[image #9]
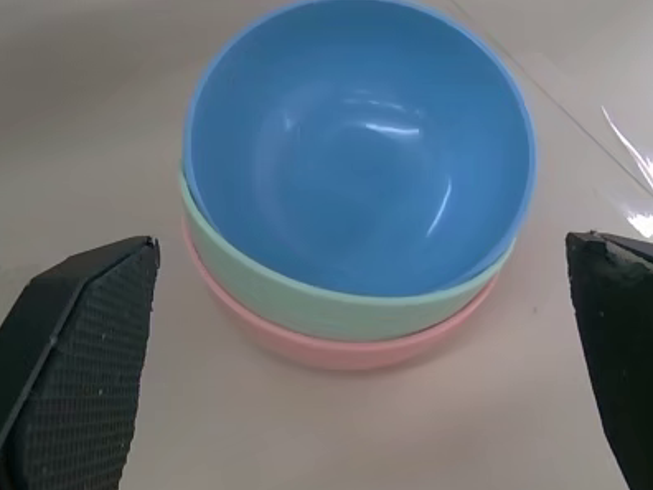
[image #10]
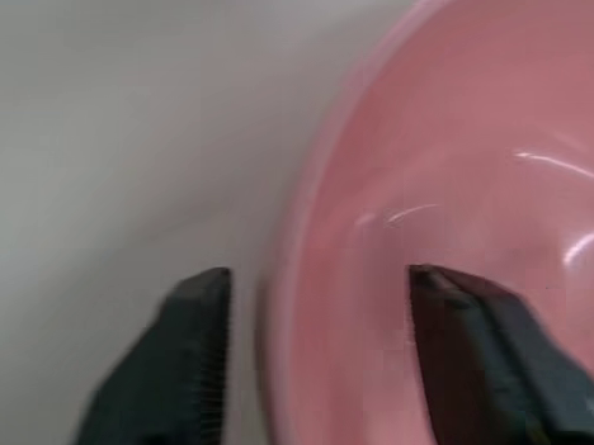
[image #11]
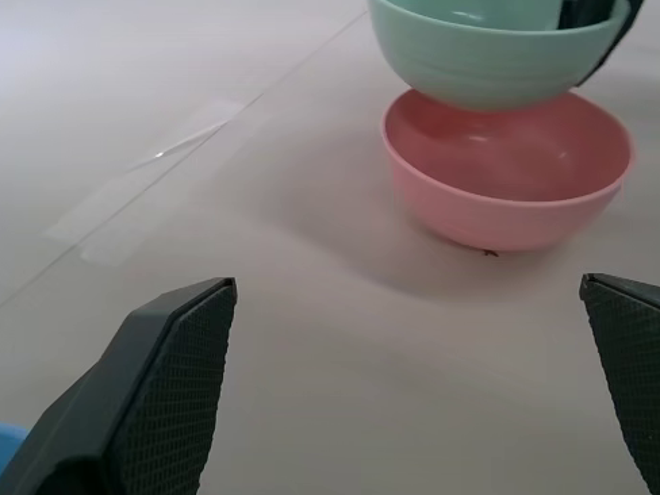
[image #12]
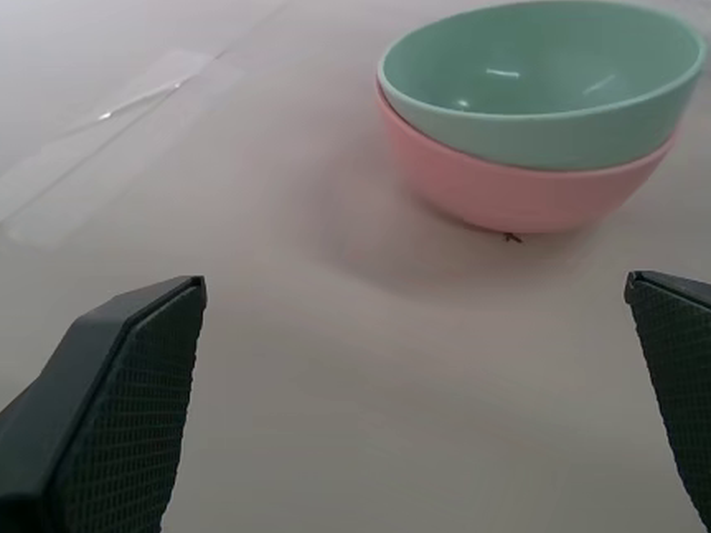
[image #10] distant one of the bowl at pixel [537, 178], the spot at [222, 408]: bowl at pixel [537, 178]
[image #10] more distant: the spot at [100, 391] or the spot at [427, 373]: spot at [427, 373]
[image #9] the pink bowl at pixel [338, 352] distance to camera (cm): 23.7
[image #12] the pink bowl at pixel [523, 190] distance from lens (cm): 24.5
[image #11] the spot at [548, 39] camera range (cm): 23.6
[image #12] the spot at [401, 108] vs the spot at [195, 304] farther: spot at [401, 108]
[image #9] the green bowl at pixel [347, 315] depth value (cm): 21.5
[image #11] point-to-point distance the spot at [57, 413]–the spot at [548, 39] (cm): 24.5
